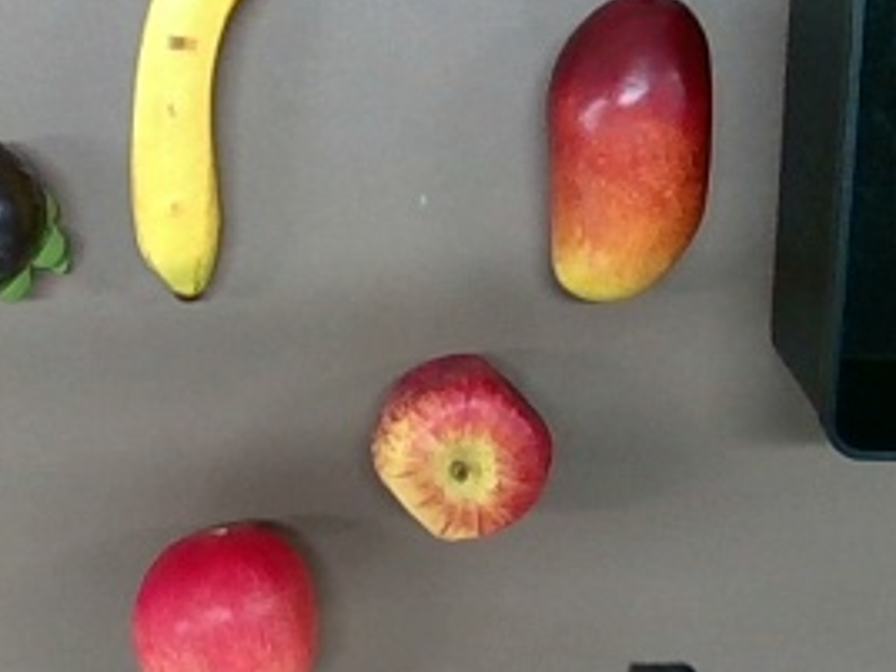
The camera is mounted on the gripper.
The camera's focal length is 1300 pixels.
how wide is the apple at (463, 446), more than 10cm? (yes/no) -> no
